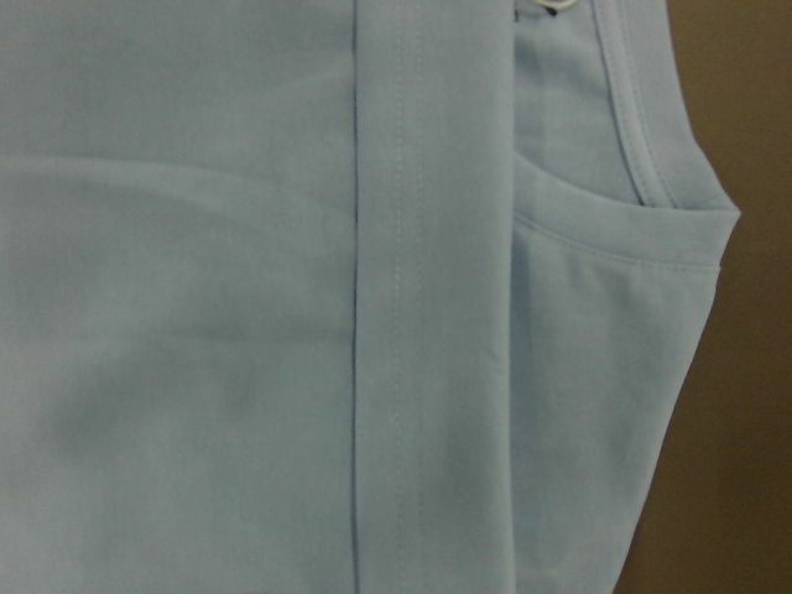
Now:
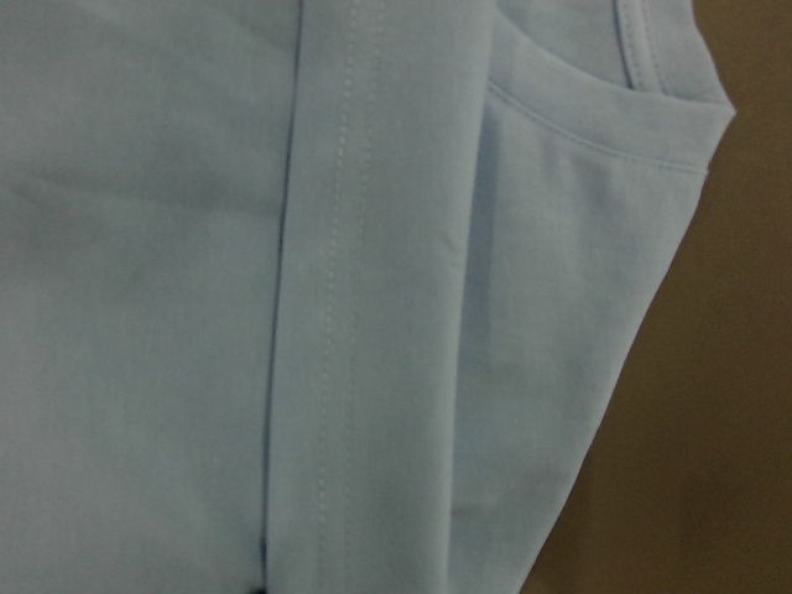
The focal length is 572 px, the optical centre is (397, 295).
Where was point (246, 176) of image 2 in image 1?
[324, 314]
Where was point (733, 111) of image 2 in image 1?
[738, 214]
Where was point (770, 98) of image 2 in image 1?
[774, 192]
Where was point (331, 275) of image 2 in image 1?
[397, 388]
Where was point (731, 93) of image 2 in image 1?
[737, 192]
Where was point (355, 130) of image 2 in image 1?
[407, 268]
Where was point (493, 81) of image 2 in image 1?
[518, 213]
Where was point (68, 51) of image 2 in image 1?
[184, 234]
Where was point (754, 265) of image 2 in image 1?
[778, 343]
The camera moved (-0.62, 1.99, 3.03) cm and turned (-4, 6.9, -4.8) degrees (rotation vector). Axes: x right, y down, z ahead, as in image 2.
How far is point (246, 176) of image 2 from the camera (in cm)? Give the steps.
In image 1: (324, 314)
Lens distortion: small
With the camera's turn undone = (324, 314) rotated by (4, -6.9, 4.8) degrees = (253, 265)
Disparity in y = 265 − 176 = 89 px
Pixels from centre = 265 − 295 = -30 px
Depth = (focal length × move down − pixels from centre × move ahead) / disparity = (572 × 1.99 − (-30) × 3.03) / 89 = (1138.28 − (-90.9)) / 89 = 1229.18 / 89 = 13.8 cm
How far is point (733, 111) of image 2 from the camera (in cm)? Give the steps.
In image 1: (738, 214)
Lens distortion: small
With the camera's turn undone = (738, 214) rotated by (4, -6.9, 4.8) degrees = (660, 204)
Disparity in y = 204 − 111 = 93 px
Pixels from centre = 204 − 295 = -91 px
Depth = (focal length × move down − pixels from centre × move ahead) / disparity = (572 × 1.99 − (-91) × 3.03) / 93 = (1138.28 − (-275.73)) / 93 = 1414.01 / 93 = 15.2 cm
